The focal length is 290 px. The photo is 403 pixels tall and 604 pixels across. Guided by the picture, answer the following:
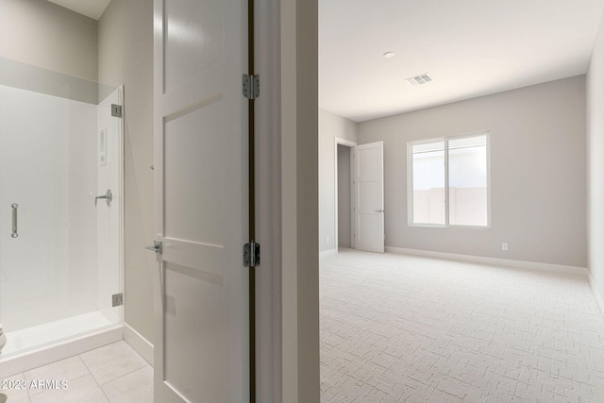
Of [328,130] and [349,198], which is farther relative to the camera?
[349,198]

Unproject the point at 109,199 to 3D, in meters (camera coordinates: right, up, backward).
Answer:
(-1.69, 0.02, -2.53)

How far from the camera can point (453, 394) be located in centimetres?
166

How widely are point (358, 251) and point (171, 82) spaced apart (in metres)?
5.51

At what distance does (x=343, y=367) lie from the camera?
194cm

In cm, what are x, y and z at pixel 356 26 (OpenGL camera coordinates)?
(58, 187, -307)

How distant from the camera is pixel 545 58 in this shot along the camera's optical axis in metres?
3.74

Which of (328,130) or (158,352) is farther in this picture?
(328,130)

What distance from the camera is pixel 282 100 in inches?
39.7

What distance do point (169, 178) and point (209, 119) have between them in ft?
1.49

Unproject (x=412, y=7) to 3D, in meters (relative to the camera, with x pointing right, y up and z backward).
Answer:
(1.06, 1.86, -2.75)

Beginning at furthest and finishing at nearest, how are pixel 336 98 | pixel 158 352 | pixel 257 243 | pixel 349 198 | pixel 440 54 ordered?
pixel 349 198 → pixel 336 98 → pixel 440 54 → pixel 158 352 → pixel 257 243

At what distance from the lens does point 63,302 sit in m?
2.52

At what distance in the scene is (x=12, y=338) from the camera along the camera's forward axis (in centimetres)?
211

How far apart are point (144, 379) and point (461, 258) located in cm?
525

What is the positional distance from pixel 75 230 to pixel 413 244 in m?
5.52

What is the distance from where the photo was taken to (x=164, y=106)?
151cm

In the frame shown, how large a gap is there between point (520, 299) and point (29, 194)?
4.92 metres

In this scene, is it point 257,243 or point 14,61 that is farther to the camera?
point 14,61

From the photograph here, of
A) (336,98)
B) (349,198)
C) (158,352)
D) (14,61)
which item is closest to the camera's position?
(158,352)

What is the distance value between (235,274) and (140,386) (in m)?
1.34

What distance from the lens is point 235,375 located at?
105cm

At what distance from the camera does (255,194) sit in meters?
1.06
